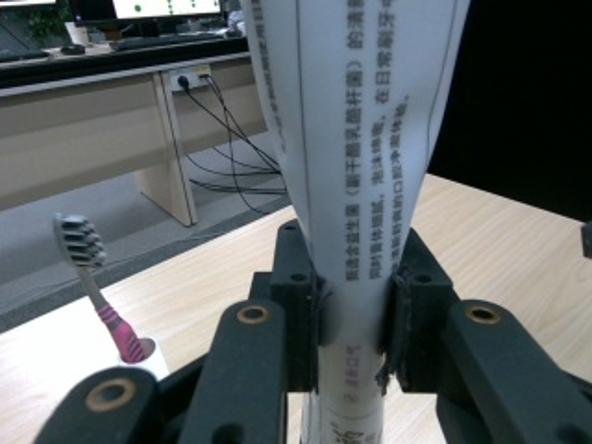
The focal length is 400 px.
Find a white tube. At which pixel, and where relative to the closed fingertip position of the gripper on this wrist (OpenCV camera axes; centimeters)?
(354, 139), offset (-0.6, -1.9, -5.7)

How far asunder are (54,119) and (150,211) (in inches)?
36.29

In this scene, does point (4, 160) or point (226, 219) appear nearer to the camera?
point (4, 160)

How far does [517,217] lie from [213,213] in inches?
67.16

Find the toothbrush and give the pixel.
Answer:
[115,326]

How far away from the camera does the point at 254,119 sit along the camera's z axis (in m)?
1.86

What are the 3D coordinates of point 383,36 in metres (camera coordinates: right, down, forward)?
(0.011, -0.023, 0.050)

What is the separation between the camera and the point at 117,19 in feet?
5.07

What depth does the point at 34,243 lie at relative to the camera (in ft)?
6.98

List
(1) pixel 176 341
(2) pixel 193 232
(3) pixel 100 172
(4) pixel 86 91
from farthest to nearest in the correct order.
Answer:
(2) pixel 193 232 → (3) pixel 100 172 → (4) pixel 86 91 → (1) pixel 176 341

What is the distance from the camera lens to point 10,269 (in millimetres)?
1947

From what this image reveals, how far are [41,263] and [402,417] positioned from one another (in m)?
2.15

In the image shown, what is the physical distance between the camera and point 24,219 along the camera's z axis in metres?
2.25

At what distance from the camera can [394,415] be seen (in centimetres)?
28.9

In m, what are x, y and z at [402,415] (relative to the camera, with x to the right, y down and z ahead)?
(0.078, 0.141, 0.288)

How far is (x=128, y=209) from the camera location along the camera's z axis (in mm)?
2279

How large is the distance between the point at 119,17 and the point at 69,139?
1.752 feet

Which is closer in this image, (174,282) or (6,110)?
(174,282)

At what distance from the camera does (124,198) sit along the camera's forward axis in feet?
7.96
